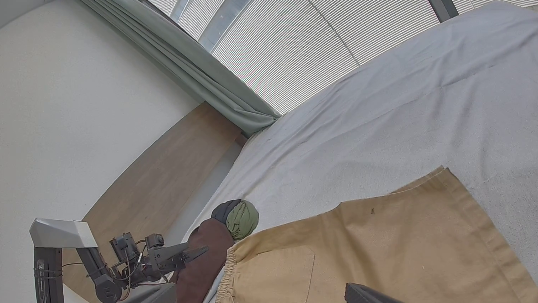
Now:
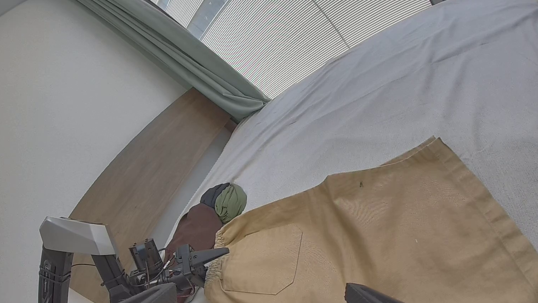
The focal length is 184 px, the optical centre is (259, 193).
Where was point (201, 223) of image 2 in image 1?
[212, 238]
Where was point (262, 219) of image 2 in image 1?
[275, 239]
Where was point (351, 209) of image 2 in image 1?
[362, 235]
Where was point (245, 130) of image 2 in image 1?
[256, 146]
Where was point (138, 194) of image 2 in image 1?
[148, 205]
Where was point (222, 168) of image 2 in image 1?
[233, 183]
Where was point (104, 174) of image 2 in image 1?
[116, 184]
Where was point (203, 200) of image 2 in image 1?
[214, 215]
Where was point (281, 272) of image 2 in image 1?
[294, 293]
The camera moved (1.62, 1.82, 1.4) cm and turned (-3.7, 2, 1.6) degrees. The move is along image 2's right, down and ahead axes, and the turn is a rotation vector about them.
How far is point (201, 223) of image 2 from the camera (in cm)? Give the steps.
Match in image 1: (212, 238)
Lens distortion: small
With the camera's turn undone = (212, 238) rotated by (3.7, -2, -1.6) degrees = (207, 227)
Disparity in x = 207 - 201 = 6 px, too small to triangulate
Depth by eye: about 55.6 cm
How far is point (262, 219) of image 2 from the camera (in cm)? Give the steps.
Match in image 1: (275, 239)
Lens distortion: small
With the camera's turn undone = (275, 239) rotated by (3.7, -2, -1.6) degrees = (269, 226)
Disparity in x = 269 - 262 = 7 px, too small to triangulate
Depth by eye: about 35.7 cm
